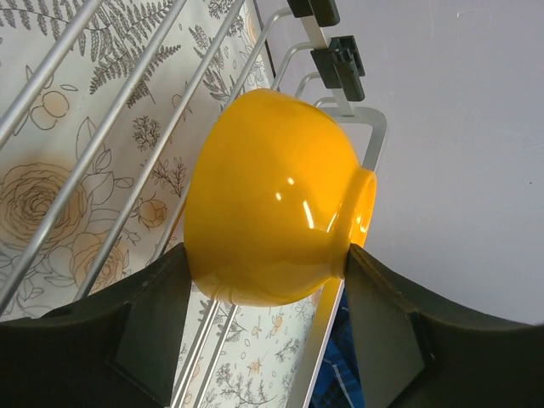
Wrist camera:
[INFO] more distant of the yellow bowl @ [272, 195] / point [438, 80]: point [438, 80]
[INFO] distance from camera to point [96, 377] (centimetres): 6.5
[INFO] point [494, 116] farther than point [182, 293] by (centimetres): 11.2
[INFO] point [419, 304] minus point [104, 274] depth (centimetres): -9.1
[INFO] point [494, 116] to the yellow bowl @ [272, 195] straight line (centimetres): 20.3
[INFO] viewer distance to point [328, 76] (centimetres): 19.3
